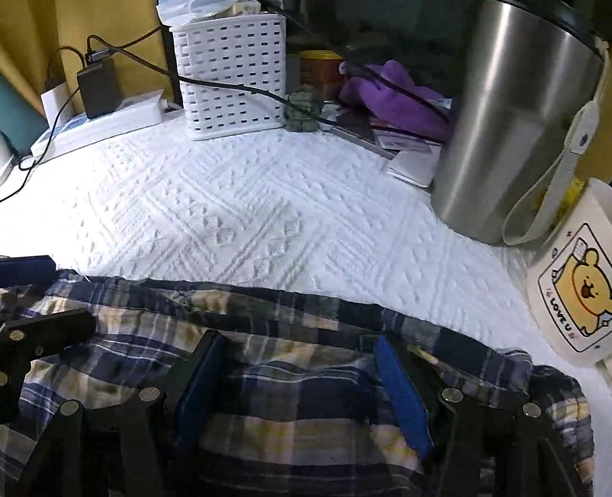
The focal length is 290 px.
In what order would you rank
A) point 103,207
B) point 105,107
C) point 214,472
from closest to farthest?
point 214,472
point 103,207
point 105,107

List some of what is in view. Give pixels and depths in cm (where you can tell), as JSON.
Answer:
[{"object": "steel tumbler", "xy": [516, 131], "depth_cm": 11.3}, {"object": "cream bear mug", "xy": [595, 281]}]

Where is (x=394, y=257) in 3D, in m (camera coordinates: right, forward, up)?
(0.051, 0.163, -0.005)

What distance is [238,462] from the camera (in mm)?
85

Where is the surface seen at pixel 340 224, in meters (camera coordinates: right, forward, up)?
(0.022, 0.179, 0.015)

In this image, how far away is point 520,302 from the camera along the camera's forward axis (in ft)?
0.472

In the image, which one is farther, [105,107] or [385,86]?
[105,107]

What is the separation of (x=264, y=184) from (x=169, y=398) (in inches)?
6.31

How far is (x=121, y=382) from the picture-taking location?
0.317ft

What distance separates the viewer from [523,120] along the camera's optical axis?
10.6cm

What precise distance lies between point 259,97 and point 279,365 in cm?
22.1

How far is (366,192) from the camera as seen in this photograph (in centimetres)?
20.1

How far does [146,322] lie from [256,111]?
0.205 m

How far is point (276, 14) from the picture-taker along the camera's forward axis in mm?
176

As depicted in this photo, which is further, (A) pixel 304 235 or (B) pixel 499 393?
(A) pixel 304 235

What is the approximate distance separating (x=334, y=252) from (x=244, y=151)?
0.421 feet

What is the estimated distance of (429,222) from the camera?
18.4cm

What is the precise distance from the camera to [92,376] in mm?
93
